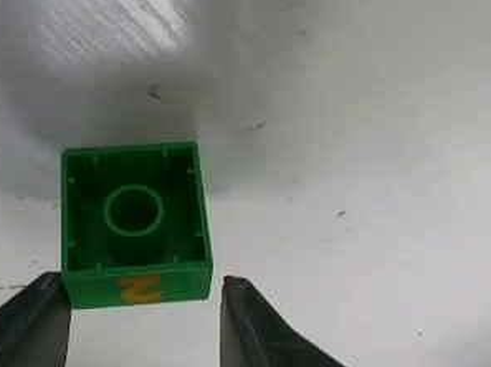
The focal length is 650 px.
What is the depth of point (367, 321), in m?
0.27
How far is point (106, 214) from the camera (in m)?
0.14
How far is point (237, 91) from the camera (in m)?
0.13
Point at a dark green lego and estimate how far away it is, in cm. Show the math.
Position in the image: (136, 247)
Opposite edges: (129, 145), (139, 302)
Size in the image = sqrt((139 - 129)**2 + (302 - 145)**2) = 157 px
Real size ~ 3.5 cm
Depth = focal length * real size / size in the image = 650 * 3.5 / 157 = 14.5 cm
